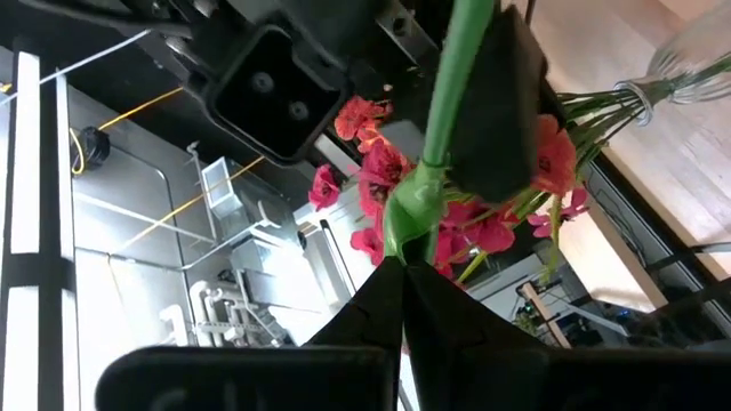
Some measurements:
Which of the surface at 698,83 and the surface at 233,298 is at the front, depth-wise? surface at 698,83
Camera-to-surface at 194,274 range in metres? 3.11
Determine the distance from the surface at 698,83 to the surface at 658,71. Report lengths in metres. 0.03
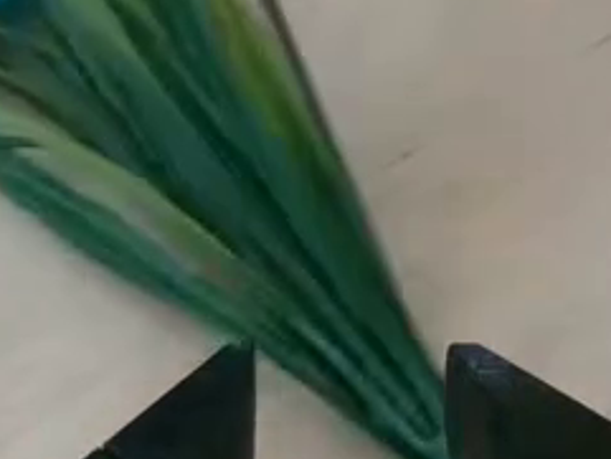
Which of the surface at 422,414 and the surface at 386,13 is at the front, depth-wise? surface at 422,414
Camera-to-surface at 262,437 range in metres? 0.14
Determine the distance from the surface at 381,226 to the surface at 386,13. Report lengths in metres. 0.04
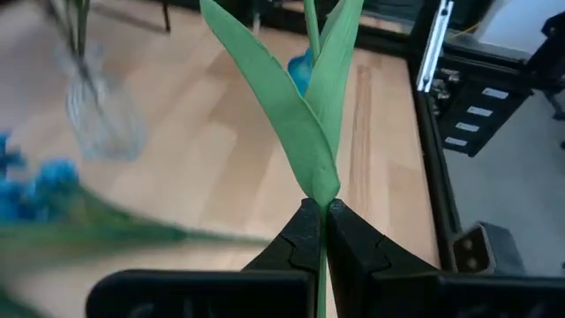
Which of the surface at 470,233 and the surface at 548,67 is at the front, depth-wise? surface at 470,233
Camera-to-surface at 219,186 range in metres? 0.30
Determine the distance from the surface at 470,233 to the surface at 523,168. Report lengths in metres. 1.87
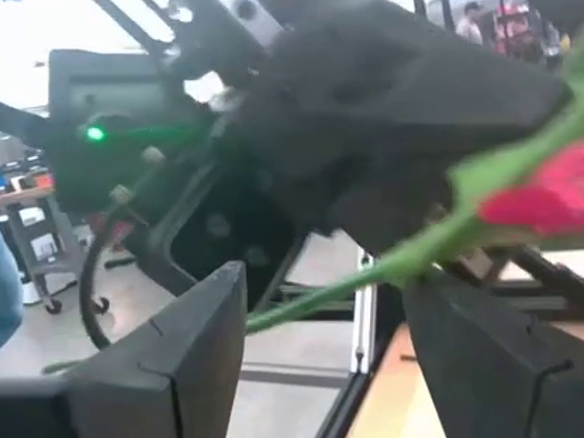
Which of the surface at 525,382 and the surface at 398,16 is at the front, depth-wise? surface at 525,382
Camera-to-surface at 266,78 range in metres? 0.13
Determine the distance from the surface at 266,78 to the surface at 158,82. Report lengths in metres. 0.10
